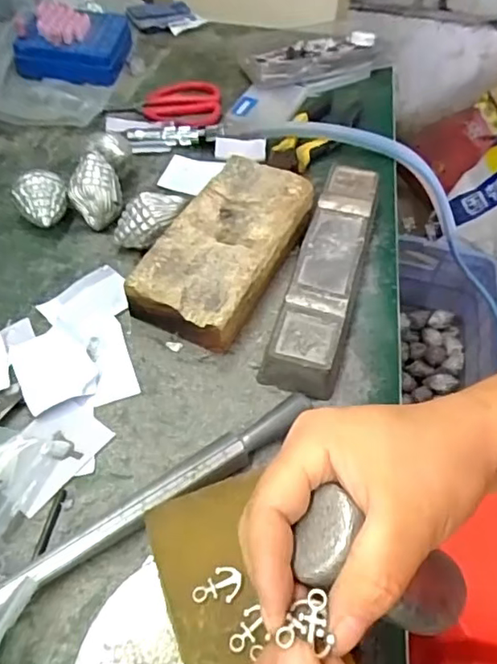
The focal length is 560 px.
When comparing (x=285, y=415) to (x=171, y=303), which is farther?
(x=171, y=303)

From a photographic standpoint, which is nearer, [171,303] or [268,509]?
[268,509]

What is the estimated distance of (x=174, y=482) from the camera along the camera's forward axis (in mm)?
346

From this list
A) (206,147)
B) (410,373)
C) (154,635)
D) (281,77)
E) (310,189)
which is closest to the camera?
(154,635)

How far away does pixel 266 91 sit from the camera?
0.655 metres

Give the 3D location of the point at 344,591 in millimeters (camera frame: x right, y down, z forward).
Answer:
(34, 91, 195)

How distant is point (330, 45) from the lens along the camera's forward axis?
690mm

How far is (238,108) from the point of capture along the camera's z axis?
0.641 metres

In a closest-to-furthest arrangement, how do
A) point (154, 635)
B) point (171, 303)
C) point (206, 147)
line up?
1. point (154, 635)
2. point (171, 303)
3. point (206, 147)

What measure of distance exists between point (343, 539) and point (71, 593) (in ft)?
0.647

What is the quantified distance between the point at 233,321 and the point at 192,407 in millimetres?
72

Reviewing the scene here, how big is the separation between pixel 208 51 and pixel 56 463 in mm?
603

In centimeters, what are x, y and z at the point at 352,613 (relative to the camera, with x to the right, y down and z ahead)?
(3.6, 9.8, 19.4)

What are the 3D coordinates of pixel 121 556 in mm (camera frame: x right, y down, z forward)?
(-77, 135, 337)

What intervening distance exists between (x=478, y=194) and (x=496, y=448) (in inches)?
54.00

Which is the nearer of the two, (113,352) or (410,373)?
(113,352)

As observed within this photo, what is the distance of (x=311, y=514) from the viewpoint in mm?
217

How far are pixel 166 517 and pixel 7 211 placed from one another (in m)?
0.370

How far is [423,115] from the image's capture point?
166.9 centimetres

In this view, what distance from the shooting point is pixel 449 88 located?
1.584m

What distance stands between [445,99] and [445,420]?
1640mm

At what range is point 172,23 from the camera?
2.532 feet

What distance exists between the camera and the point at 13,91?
0.656m
